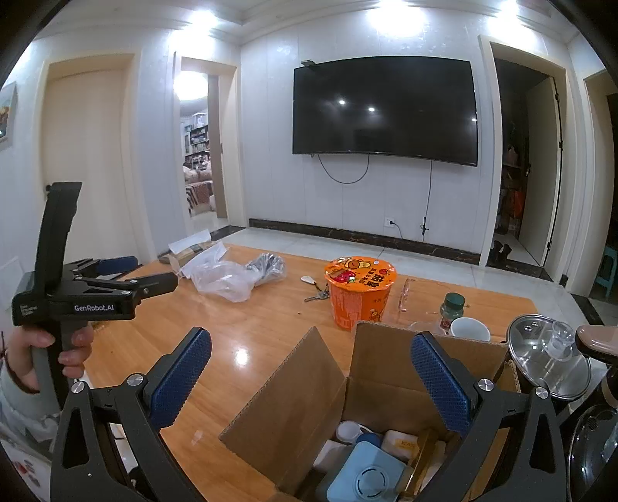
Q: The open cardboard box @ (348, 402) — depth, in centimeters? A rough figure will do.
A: Around 24cm
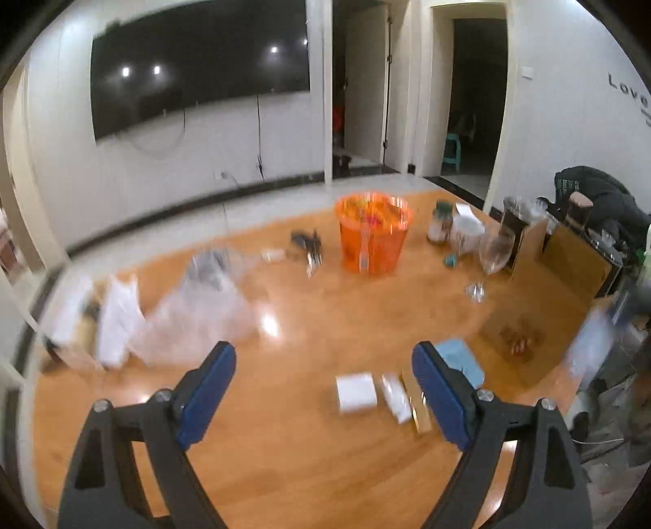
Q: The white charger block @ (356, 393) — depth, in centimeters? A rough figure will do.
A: Around 26cm
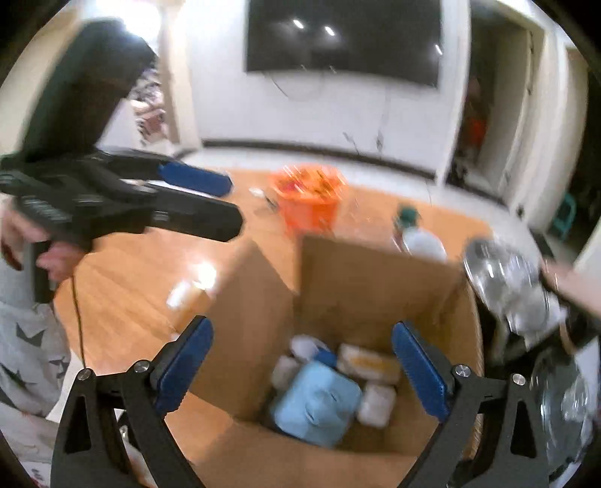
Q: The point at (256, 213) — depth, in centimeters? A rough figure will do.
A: Around 53cm
